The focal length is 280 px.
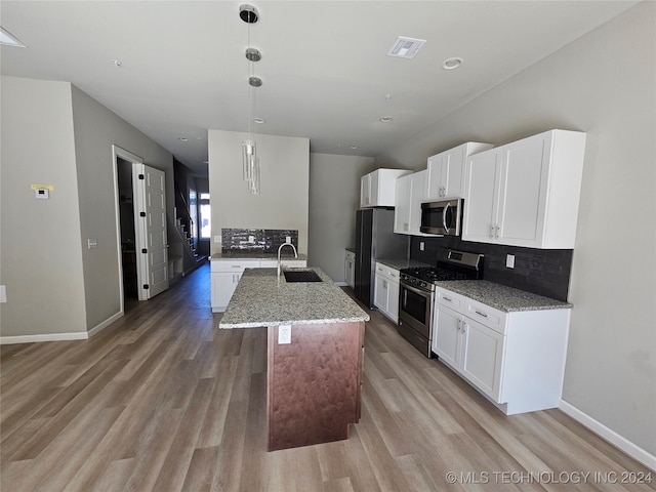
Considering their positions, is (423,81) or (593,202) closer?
(593,202)

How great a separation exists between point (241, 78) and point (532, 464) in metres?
3.96

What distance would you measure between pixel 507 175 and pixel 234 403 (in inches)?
119

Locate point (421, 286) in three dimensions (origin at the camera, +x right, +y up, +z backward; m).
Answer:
(1.07, -0.46, -3.13)

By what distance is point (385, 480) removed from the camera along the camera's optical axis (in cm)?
162

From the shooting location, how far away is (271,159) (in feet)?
15.8

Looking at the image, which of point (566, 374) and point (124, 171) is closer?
point (566, 374)

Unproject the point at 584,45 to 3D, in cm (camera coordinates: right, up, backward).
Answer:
(197, 153, -211)

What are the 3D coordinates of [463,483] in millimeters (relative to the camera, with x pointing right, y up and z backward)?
(800, -1397, -1622)

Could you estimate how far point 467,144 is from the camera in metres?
2.88

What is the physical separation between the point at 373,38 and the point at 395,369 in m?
3.02

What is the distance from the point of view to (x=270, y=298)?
210 cm

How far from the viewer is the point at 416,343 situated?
328 centimetres

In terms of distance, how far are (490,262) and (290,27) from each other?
2.88 meters

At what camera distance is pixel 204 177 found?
999cm

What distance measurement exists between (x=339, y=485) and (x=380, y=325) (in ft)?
8.44

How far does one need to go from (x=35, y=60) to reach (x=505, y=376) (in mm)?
5001

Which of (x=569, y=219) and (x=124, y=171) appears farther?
(x=124, y=171)

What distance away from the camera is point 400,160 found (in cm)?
505

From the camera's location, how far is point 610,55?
196 centimetres

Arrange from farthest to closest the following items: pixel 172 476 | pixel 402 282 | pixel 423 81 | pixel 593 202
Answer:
1. pixel 402 282
2. pixel 423 81
3. pixel 593 202
4. pixel 172 476

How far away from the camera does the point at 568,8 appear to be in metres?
1.84

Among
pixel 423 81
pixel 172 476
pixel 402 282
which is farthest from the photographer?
pixel 402 282
